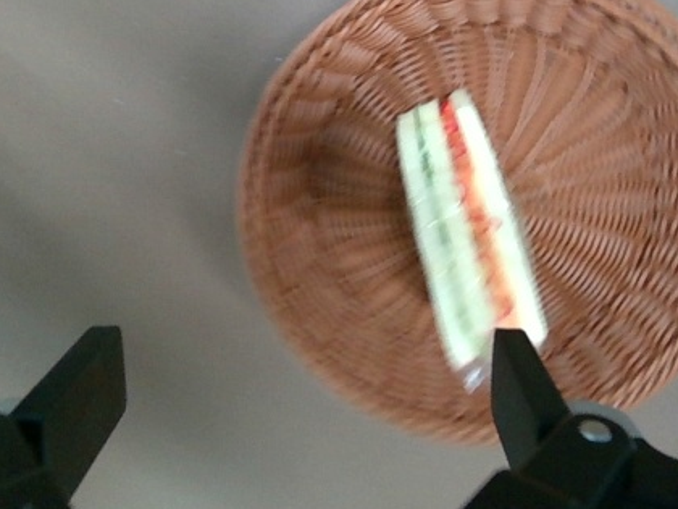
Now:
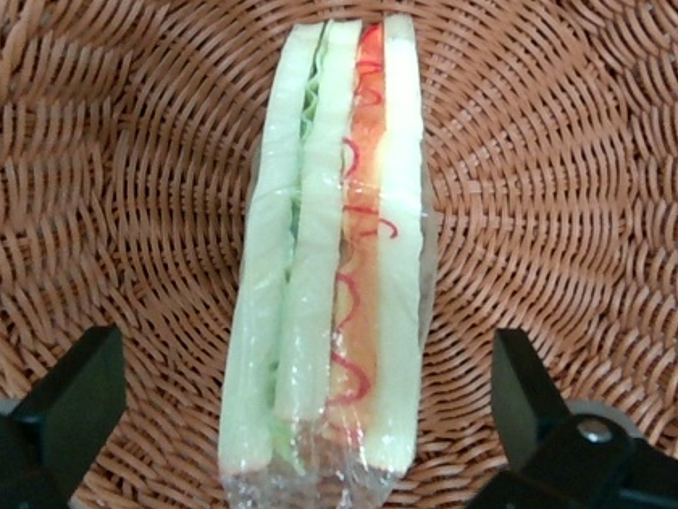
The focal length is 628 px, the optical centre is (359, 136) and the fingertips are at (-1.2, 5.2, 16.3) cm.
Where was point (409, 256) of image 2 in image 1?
[510, 235]
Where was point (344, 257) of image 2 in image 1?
[477, 247]
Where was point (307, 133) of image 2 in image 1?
[431, 184]
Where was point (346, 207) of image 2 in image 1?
[468, 220]
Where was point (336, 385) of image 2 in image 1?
[495, 312]
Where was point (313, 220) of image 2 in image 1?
[454, 233]
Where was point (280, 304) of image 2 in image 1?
[454, 282]
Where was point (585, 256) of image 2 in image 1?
[625, 226]
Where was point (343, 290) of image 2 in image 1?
[482, 264]
